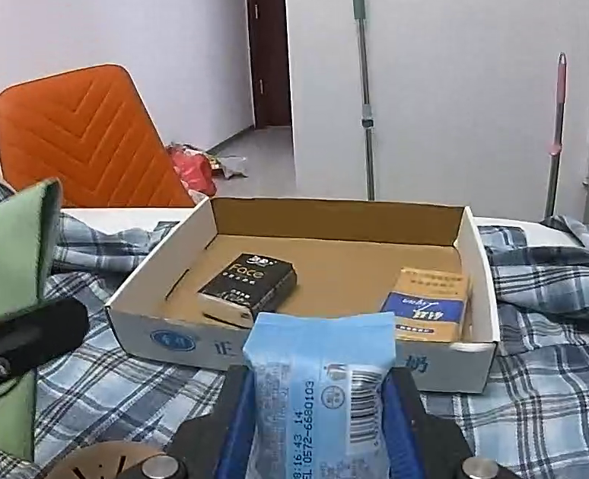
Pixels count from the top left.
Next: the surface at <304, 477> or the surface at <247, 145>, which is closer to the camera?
The nearer one is the surface at <304, 477>.
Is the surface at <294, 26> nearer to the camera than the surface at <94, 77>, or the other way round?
The surface at <94, 77>.
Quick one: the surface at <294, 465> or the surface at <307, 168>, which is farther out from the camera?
Farther: the surface at <307, 168>
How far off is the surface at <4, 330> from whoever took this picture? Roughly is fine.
Roughly 11 cm from the viewpoint.
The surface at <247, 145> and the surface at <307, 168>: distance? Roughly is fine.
~245 cm
